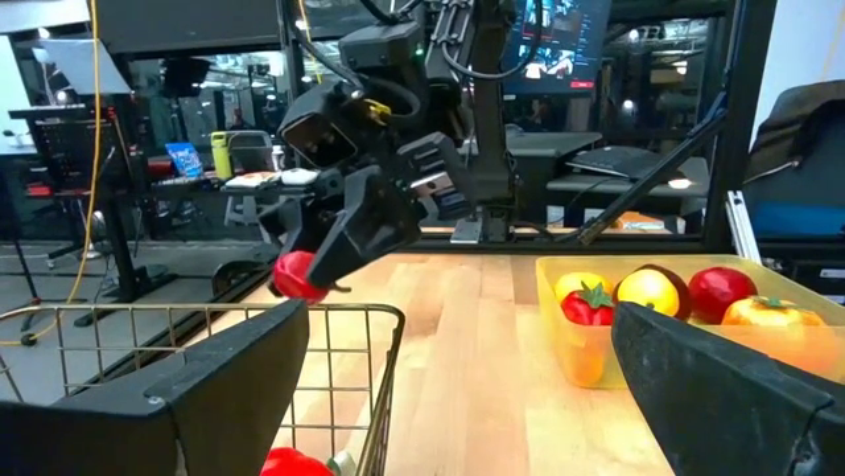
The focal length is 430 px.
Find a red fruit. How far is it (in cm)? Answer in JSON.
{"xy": [720, 286], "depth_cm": 39.9}
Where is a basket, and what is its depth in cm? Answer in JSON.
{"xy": [336, 422], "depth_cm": 36.4}
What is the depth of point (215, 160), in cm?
224.2
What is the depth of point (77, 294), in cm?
255.1
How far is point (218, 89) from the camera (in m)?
3.379
